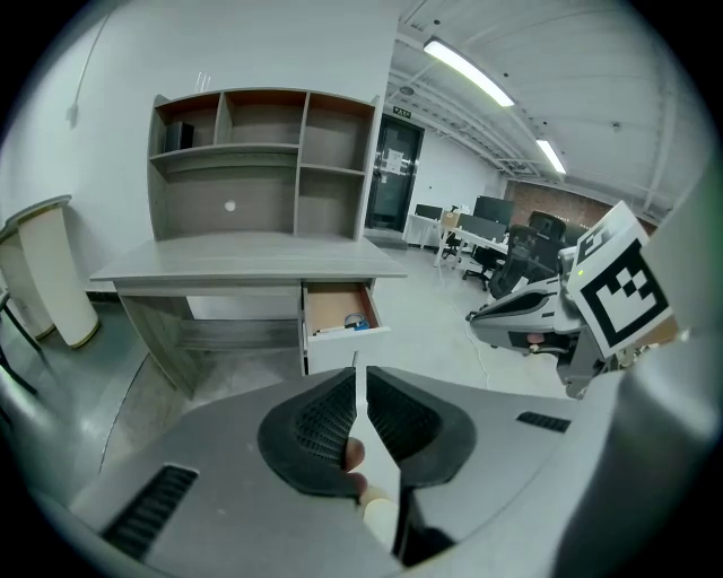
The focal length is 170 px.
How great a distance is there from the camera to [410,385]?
3.12 inches

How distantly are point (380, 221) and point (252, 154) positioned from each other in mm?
3301

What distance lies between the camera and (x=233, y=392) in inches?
25.95

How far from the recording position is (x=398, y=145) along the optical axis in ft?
9.166

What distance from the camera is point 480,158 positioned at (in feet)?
10.299

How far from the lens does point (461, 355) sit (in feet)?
3.668

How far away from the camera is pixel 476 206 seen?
2.080 m

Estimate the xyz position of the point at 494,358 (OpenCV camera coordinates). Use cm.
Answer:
(106.9, 57.9, 108.7)

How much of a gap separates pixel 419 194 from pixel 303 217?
351.2cm

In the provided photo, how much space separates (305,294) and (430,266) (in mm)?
2770

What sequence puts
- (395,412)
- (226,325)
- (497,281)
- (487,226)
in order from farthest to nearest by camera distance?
1. (487,226)
2. (497,281)
3. (226,325)
4. (395,412)

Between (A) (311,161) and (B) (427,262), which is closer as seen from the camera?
(A) (311,161)

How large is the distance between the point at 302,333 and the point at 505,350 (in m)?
1.645

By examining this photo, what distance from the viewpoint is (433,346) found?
1.183 m

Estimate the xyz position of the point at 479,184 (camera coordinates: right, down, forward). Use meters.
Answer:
(3.103, -2.624, 3.489)

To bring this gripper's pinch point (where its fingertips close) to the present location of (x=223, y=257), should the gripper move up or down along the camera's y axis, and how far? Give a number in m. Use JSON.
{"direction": "up", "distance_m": 0.127}

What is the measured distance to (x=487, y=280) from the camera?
2.440m

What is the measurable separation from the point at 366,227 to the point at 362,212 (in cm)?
305.9

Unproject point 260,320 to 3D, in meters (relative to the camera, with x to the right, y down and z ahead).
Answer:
(-0.459, 0.159, 0.718)

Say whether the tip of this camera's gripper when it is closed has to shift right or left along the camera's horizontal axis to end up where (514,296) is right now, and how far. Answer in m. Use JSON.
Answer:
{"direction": "right", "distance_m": 0.176}

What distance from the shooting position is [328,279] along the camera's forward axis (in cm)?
46.1

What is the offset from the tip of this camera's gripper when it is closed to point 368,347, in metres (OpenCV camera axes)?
(0.017, 0.110, 0.327)

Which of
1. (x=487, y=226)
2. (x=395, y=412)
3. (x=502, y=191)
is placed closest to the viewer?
(x=395, y=412)

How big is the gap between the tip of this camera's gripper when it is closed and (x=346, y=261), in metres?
0.389

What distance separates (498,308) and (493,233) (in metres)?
2.368

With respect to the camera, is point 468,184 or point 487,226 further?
point 468,184

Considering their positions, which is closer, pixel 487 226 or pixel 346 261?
pixel 346 261
